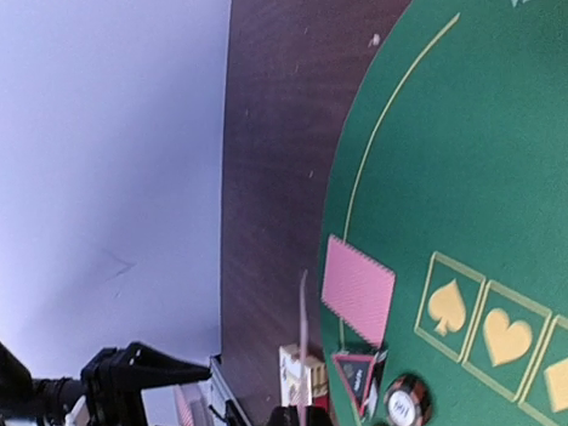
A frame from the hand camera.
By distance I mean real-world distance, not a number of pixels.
Q: The point at (135, 211) from the point at (475, 382), distance?
A: Roughly 56.1 cm.
Q: How far is the point at (533, 115) from me, looking through this camera?
A: Roughly 17.3 cm.
Q: Can you tell if the point at (487, 402) is more than 50 cm away from the camera?
A: No.
Q: Compare the depth of the point at (475, 382) and the point at (30, 233); which is closer to the camera?
A: The point at (475, 382).
